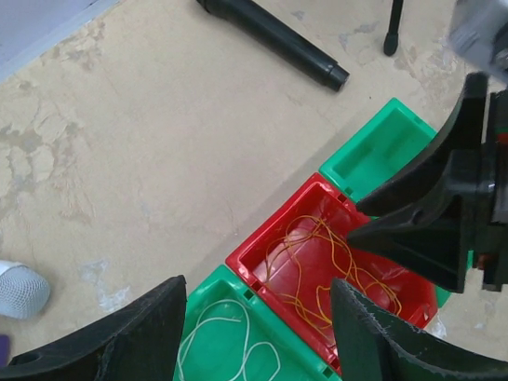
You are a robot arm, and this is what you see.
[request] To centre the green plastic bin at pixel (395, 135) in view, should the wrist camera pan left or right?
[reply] right
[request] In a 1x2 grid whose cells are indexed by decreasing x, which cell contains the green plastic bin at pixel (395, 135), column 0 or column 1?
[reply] column 0
